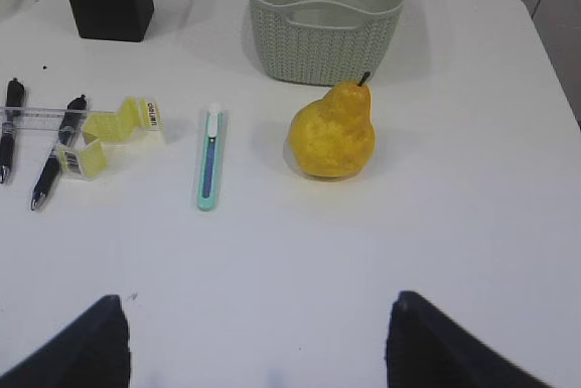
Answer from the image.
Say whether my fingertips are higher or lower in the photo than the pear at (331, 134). Lower
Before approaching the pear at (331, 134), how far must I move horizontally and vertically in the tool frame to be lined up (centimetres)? 6.7cm right; 4.1cm down
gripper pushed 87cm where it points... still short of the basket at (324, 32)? Nope
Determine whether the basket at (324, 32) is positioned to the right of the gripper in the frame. Yep
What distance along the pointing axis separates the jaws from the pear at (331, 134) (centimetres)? 28.9cm
